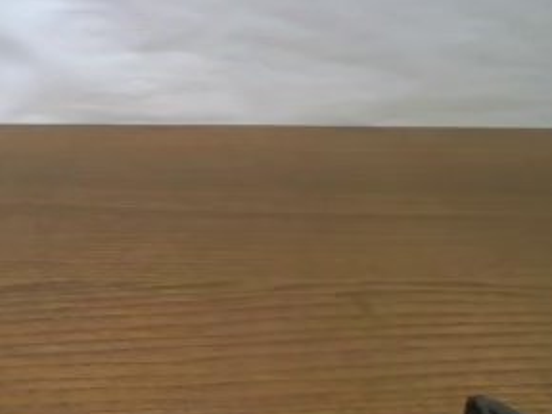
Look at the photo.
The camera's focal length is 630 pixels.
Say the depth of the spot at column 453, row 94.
665 millimeters
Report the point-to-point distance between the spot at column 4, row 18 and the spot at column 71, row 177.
170 millimeters
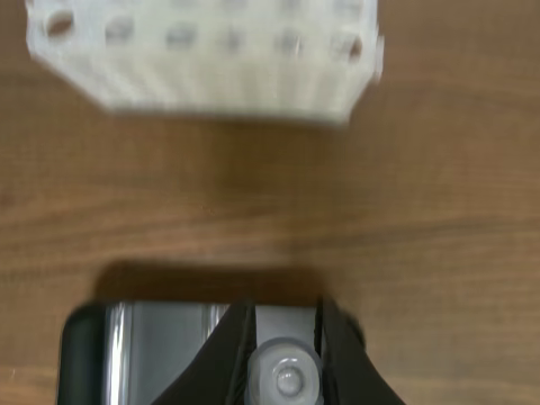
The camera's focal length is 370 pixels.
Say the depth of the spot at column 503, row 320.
266 millimeters
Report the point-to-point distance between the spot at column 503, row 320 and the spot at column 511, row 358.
28 millimeters
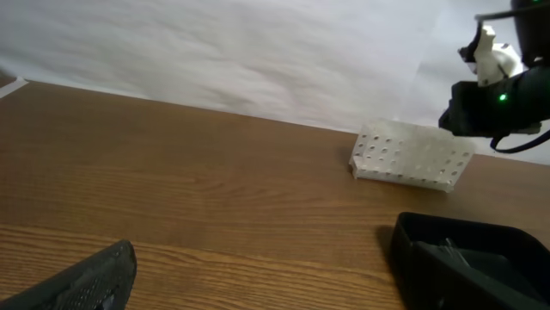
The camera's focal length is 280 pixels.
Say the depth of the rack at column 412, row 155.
467 millimeters
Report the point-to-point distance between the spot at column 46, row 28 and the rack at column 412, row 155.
737 millimeters
